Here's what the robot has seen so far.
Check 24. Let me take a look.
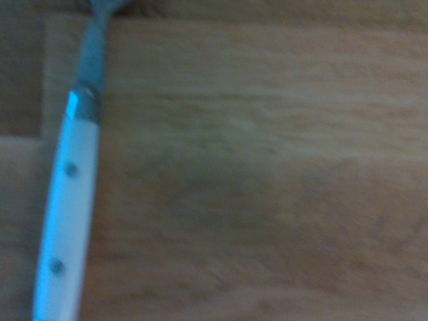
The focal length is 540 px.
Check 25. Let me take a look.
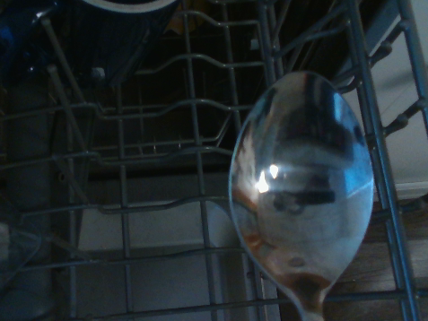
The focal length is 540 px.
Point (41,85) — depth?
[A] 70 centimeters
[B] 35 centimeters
B
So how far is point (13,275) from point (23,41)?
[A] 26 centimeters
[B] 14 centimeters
B
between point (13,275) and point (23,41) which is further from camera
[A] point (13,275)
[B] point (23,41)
A
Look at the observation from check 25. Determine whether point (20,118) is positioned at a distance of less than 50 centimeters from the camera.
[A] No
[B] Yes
B
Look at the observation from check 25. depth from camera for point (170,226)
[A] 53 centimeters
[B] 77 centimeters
B
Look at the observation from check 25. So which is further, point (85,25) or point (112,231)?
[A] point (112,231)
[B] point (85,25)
A
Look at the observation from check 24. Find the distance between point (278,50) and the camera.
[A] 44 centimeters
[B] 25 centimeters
B
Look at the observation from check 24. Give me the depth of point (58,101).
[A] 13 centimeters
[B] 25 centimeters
B
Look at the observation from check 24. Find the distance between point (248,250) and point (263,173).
4 centimeters
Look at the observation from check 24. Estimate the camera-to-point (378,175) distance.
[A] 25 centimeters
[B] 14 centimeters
A
